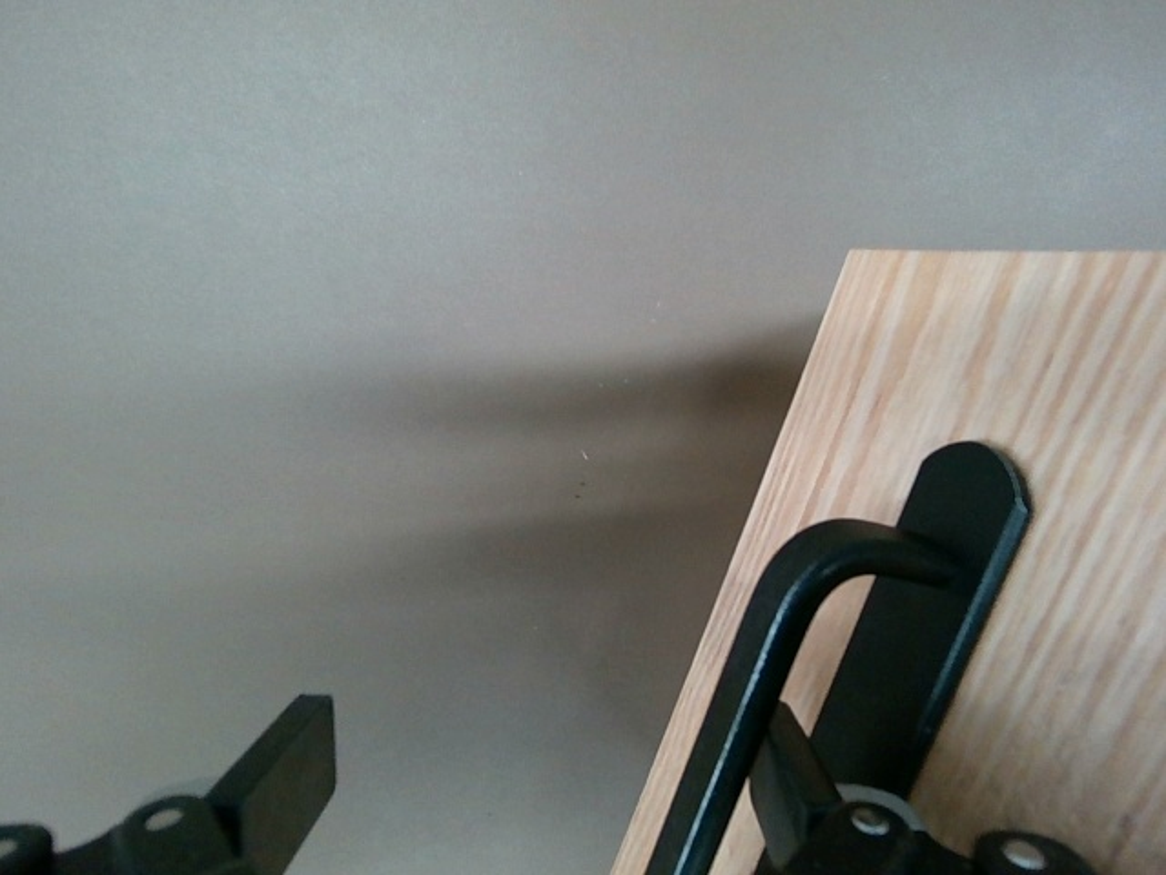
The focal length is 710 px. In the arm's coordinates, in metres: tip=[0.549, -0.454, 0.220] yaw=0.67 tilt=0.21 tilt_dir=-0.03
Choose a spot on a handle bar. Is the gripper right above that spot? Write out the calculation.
Handle bar: pixel (747, 713)
Spot straight below the gripper: (493, 425)
Gap right in the picture ≈ 0.036 m
Gap up in the picture ≈ 0.013 m (measured parallel to the ground, though from here the point appears below the landing spot)
Picture right, in the arm's axes = (cos(yaw), sin(yaw)) = (cos(0.67), sin(0.67)) = (0.784, 0.621)
Picture up, in the arm's axes = (-sin(yaw), cos(yaw)) = (-0.621, 0.784)
Move = gap right × picture right + gap up × picture up = 0.036 × (0.784, 0.621) + 0.013 × (-0.621, 0.784) = (0.020, 0.033) m
Goal = tip + move = (0.549, -0.454) + (0.020, 0.033) = (0.569, -0.421) m
Length of the move = √(0.020² + 0.033²) = 0.039 m
Lined up (within 0.02 m)? 0.039 ≥ 0.02, so no
